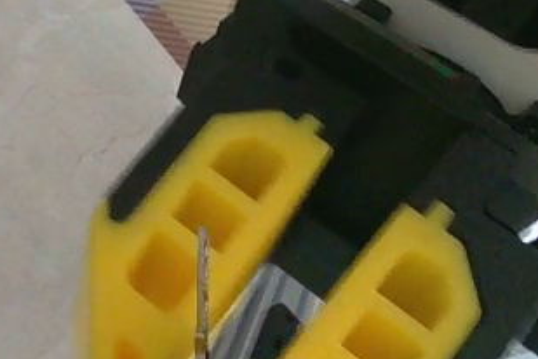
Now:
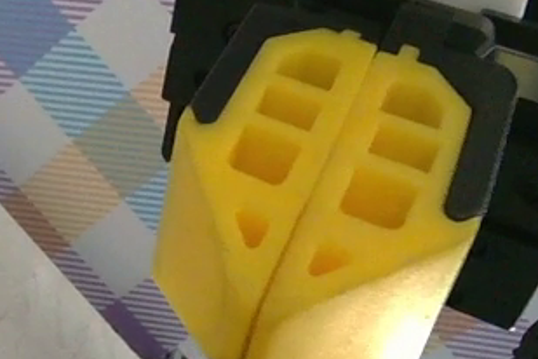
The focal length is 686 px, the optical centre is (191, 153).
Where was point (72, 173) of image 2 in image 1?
out of view
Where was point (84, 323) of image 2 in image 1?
hidden
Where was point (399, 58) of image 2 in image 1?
moved
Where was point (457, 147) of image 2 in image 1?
moved
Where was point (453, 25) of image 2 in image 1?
moved
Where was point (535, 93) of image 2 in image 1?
moved
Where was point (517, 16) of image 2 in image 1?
moved
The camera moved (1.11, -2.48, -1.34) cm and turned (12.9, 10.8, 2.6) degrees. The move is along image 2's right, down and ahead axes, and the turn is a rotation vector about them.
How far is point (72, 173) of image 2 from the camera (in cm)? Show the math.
Match in image 1: out of view, so can't triangulate
Depth by eye ~ 77.1 cm
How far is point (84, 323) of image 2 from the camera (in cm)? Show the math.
Match in image 1: hidden, so can't triangulate
Depth by eye ~ 69.9 cm
